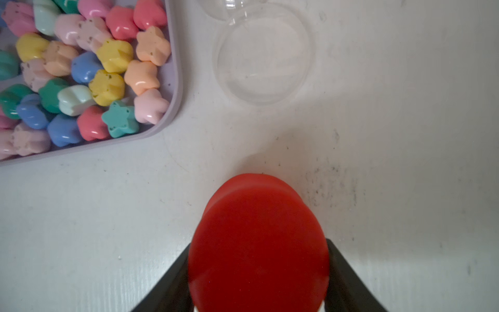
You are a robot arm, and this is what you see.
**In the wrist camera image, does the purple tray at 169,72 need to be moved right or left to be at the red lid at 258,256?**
right

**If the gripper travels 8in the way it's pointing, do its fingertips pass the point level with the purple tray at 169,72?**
Yep

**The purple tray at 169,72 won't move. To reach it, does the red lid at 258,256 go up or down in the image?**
up

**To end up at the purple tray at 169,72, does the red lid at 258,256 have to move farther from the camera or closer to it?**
farther

